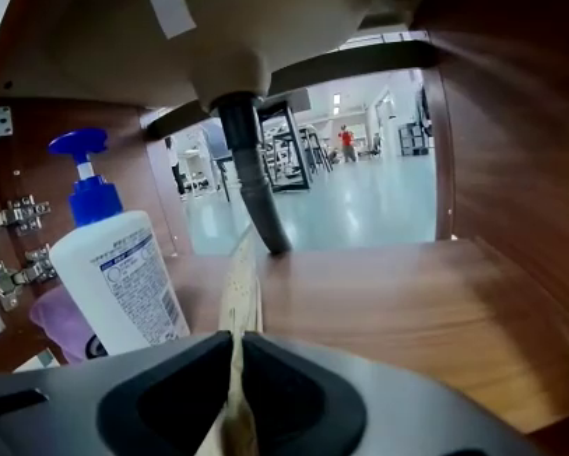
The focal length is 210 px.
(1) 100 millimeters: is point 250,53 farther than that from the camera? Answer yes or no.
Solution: yes
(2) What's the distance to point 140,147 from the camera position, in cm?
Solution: 36.1 centimeters
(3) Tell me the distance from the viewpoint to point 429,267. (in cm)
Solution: 20.2 centimeters
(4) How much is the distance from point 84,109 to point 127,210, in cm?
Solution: 20.4 centimeters
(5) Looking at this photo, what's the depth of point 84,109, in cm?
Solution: 23.2 centimeters
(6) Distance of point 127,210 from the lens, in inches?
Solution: 12.8 inches
